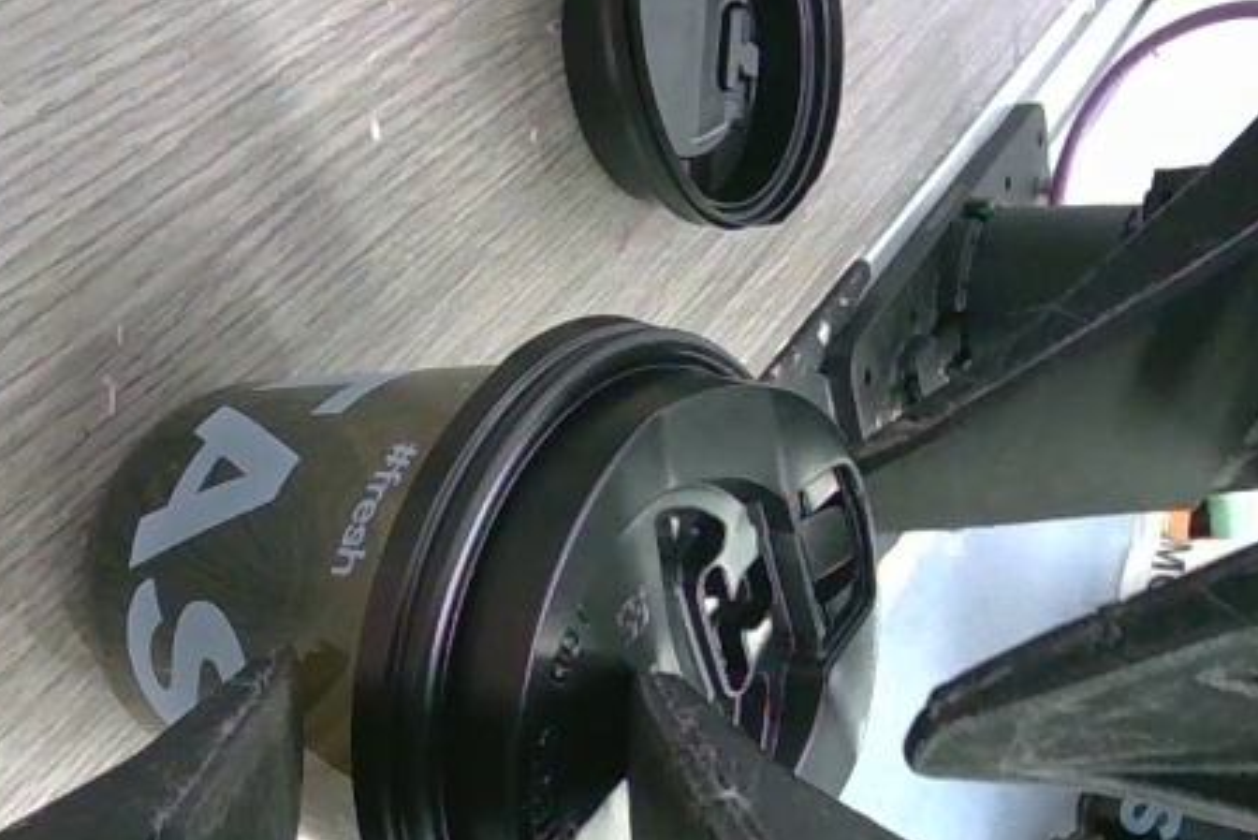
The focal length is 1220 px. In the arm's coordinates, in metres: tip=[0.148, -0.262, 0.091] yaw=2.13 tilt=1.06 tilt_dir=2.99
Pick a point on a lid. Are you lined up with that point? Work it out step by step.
Lid: pixel (520, 568)
Going straight down, the gripper lands at: (143, 615)
Offset right in the picture ≈ -0.009 m (measured parallel to the ground, though from here the point appears right of the landing spot)
Offset up in the picture ≈ 0.019 m
Picture right, in the arm's axes = (cos(yaw), sin(yaw)) = (cos(2.13), sin(2.13)) = (-0.531, 0.848)
Picture up, in the arm's axes = (-sin(yaw), cos(yaw)) = (-0.848, -0.531)
Move = offset right × picture right + offset up × picture up = -0.009 × (-0.531, 0.848) + 0.019 × (-0.848, -0.531) = (-0.011, -0.018) m
New position = tip + move = (0.148, -0.262) + (-0.011, -0.018) = (0.137, -0.280) m
Distance to move = √((-0.011)² + (-0.018)²) = 0.021 m
Lined up (within 0.02 m)? 0.021 ≥ 0.02, so no
